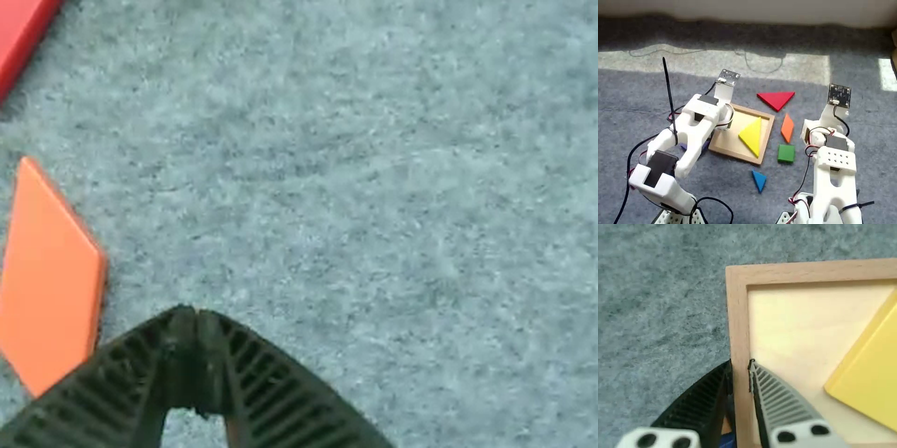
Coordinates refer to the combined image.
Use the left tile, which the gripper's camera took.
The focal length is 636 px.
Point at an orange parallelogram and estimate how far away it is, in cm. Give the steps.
Position in the image: (50, 274)
Endpoints: (1, 272), (104, 289)
Apparent span = sqrt((104 - 1)^2 + (289 - 272)^2) = 104 px
Actual span ≈ 2.9 cm
Depth = focal length * actual span / apparent span = 636 * 2.9 / 104 = 17.7 cm
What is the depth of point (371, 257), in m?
0.172
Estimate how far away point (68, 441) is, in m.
0.089
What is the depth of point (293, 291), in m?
0.171
